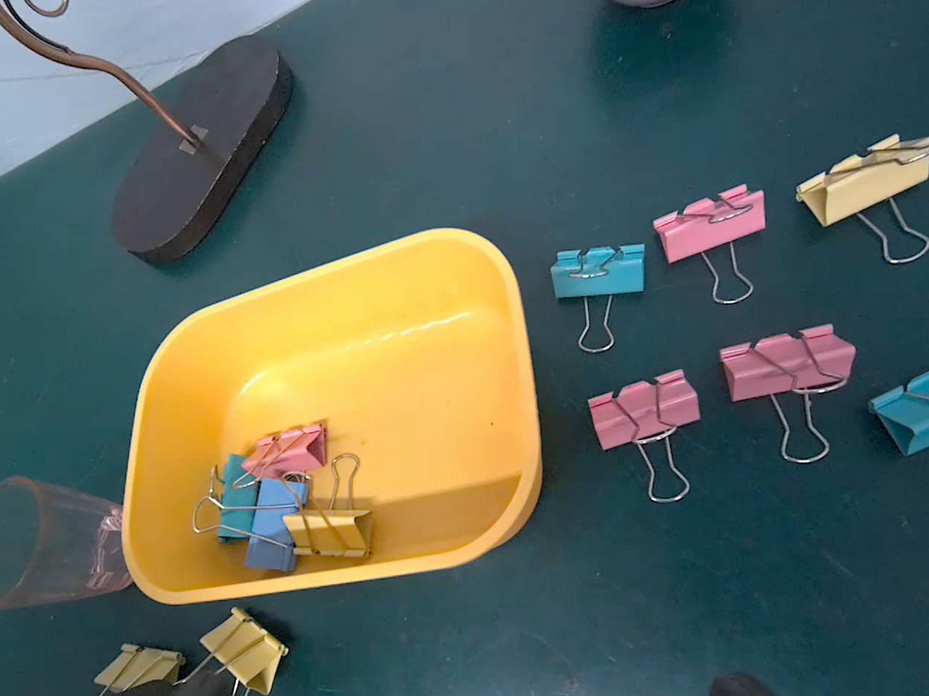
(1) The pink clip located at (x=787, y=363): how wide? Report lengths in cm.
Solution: 2.8 centimeters
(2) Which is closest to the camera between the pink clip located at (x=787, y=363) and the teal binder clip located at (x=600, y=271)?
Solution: The pink clip
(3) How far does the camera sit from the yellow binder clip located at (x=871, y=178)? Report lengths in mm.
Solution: 253 millimeters
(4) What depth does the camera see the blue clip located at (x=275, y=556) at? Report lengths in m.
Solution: 0.307 meters
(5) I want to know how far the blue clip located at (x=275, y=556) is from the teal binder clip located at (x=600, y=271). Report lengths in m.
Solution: 0.248 meters
